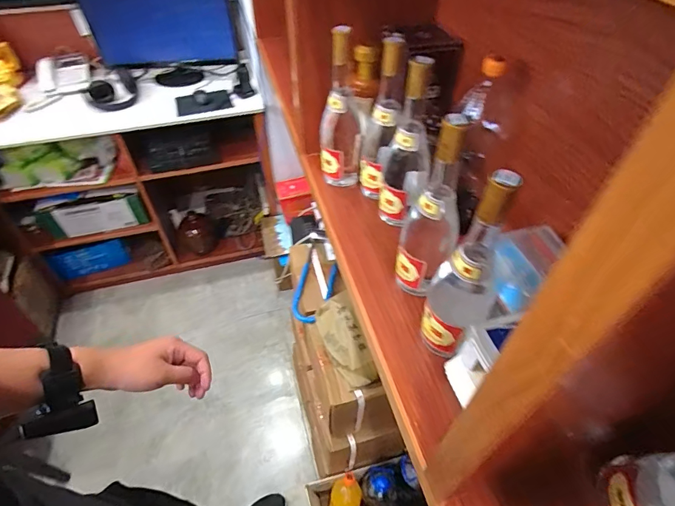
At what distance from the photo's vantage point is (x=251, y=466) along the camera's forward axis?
1.357m

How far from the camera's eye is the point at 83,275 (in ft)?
6.125

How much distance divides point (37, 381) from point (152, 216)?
1.416 metres

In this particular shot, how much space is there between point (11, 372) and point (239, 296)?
4.844 feet

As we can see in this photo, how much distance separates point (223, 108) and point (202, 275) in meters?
0.824

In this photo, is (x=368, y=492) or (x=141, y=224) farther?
(x=141, y=224)

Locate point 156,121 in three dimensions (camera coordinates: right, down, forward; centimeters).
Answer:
(-67.7, -49.1, 150.2)

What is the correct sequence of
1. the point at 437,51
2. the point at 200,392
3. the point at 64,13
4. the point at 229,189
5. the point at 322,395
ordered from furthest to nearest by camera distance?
the point at 229,189, the point at 64,13, the point at 322,395, the point at 437,51, the point at 200,392

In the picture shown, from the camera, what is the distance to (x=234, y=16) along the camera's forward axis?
5.579ft

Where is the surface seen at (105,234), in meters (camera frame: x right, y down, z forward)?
(-0.990, -0.079, 1.714)

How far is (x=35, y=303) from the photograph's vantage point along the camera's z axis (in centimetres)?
168.0

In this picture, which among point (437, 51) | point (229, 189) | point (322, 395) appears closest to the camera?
point (437, 51)

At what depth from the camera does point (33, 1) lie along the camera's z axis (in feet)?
5.553

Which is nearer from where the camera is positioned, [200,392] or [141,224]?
[200,392]

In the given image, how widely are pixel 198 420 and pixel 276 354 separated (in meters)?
0.361

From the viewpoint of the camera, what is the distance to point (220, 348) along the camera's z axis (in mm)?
1715

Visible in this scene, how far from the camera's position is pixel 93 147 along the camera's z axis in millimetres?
1527

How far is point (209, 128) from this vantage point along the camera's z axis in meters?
1.586

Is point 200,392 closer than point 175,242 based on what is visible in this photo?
Yes

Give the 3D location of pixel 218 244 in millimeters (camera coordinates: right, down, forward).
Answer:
(-574, -42, 1933)

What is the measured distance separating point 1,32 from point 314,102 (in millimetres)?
2059

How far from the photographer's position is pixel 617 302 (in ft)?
0.509

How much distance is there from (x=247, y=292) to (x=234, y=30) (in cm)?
117.0
